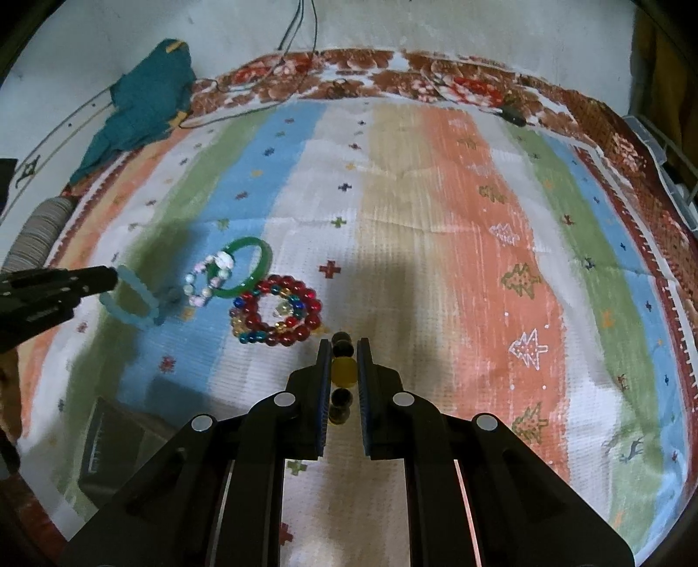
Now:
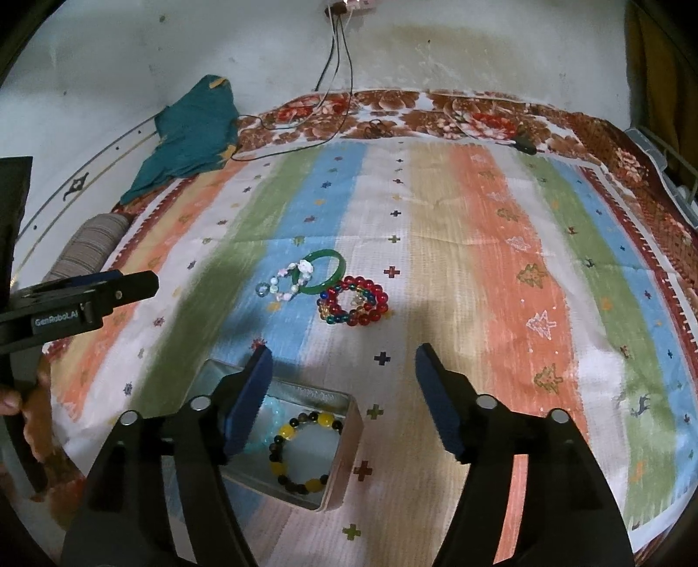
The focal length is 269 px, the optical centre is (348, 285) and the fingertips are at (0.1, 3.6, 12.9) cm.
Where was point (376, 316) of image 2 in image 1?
[302, 334]
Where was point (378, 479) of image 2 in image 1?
[300, 548]
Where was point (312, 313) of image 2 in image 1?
[226, 325]
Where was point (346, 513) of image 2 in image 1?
out of view
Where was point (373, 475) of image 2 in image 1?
[294, 543]
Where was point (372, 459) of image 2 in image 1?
[292, 524]
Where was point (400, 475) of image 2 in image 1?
[328, 546]
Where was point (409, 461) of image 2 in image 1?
[338, 530]
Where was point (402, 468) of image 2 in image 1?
[329, 539]
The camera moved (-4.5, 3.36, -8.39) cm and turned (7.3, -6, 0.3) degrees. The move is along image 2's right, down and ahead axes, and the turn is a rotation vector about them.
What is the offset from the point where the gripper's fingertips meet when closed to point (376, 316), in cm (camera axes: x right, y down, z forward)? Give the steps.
Same point in image 1: (302, 334)
Lens distortion: small
Without the rotation = (302, 334) rotated by (-7.3, 6, -0.3) degrees = (330, 370)
Parallax in y = 370 - 316 = 54 px
Pixels from centre = 370 - 285 = 85 px
Depth = (focal length * move down - pixels from centre * move ahead) / parallax = (269 * 3.36 - 85 * (-8.39)) / 54 = (903.84 - (-713.15)) / 54 = 1616.99 / 54 = 29.9 cm
Right of the camera = (x - centre x) * depth / focal length = (376 - 348) * 29.9 / 269 = 3.1 cm
Down from the camera = (y - centre y) * depth / focal length = (316 - 285) * 29.9 / 269 = 3.4 cm
Offset = (right, down, depth) - fingertips = (3.1, 3.4, 29.9) - (0.1, 3.6, 12.9) = (3.0, -0.2, 17.0) cm
Is that point where the fingertips would close? no
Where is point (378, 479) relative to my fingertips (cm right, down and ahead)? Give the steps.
Same point in image 1: (300, 548)
Lens distortion: too large to triangulate
Depth by eye ~ 18.1 cm
Right of the camera ~ 2.5 cm
Down from the camera ~ 16.3 cm
Offset = (right, down, depth) - fingertips = (2.5, 16.3, 18.1) - (0.1, 3.6, 12.9) = (2.4, 12.7, 5.2) cm
Is that point where the fingertips would close? no
